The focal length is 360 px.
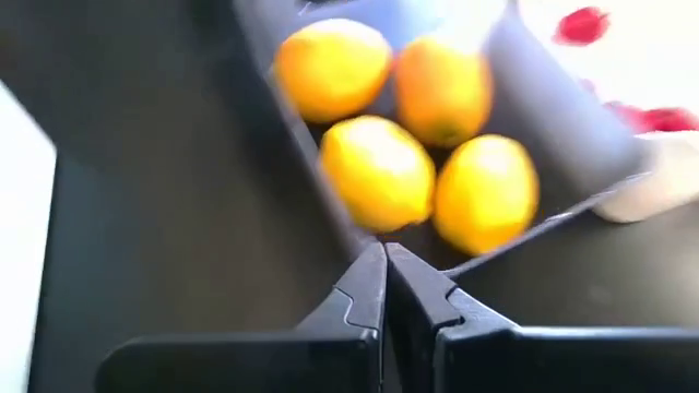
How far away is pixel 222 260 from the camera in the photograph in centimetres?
19.5

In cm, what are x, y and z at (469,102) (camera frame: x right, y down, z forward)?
(6.5, -5.4, 20.1)

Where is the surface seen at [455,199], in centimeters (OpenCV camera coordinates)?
(5.0, 0.1, 17.5)

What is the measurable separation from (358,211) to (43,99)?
233 millimetres

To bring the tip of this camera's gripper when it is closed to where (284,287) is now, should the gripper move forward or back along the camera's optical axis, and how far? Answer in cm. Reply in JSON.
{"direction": "forward", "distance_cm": 8.2}

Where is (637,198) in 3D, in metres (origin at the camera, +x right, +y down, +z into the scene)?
(0.166, 0.001, 0.207)

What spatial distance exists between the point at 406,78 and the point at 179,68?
17.2cm

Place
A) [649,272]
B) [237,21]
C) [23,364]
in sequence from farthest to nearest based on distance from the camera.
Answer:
[237,21] → [649,272] → [23,364]

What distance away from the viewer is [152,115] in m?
0.239

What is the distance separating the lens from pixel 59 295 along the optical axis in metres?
0.179

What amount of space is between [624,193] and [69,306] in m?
0.311

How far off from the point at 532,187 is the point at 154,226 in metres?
0.206

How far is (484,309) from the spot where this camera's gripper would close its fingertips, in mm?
46

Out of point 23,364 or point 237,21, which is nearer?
point 23,364

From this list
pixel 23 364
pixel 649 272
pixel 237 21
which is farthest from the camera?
pixel 237 21

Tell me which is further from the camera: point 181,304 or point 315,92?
point 315,92

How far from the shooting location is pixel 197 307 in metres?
0.182

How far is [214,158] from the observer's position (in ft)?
0.742

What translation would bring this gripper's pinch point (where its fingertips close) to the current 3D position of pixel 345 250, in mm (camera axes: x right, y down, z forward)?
(-16, 12, 94)

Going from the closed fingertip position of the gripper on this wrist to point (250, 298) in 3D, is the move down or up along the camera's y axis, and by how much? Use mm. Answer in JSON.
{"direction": "down", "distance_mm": 35}

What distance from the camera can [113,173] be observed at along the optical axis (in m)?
0.215

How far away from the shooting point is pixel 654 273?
0.213m

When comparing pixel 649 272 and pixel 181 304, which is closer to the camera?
pixel 181 304

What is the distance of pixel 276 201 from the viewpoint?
0.215m

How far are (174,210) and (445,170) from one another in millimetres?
156

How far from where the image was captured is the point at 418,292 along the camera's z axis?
72 millimetres

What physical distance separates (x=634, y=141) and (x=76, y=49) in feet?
1.232
